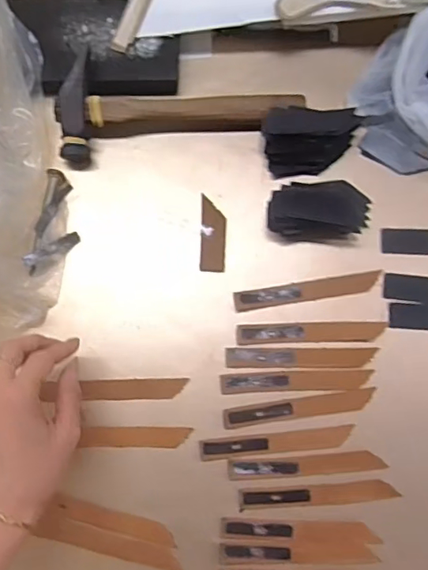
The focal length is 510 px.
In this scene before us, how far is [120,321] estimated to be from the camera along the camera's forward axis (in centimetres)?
44.4

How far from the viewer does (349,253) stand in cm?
45.9

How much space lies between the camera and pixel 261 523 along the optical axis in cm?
40.4

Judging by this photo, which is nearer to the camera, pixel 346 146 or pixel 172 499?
pixel 172 499

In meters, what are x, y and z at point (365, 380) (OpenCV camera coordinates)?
(0.126, 0.083, 0.434)

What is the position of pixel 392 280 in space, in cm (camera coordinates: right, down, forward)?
(15.2, -0.1, 45.4)

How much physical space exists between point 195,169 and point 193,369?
178 mm

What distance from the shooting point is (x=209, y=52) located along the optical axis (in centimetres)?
49.6

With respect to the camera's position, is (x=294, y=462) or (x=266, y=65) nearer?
(x=294, y=462)

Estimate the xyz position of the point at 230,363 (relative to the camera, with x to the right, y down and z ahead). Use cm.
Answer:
(1.3, 6.9, 43.3)

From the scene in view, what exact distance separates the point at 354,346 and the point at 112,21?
359mm

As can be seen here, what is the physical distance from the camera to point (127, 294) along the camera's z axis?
45.1cm

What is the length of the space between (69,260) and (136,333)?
90mm

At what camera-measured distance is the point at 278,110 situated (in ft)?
1.503

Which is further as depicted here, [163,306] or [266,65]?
[266,65]

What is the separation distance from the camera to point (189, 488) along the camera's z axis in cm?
41.1

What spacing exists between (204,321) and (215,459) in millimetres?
116

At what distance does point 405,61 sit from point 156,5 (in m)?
0.219

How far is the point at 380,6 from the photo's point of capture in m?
0.450

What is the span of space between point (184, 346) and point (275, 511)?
0.507ft

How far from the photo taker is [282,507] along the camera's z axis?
0.408 metres
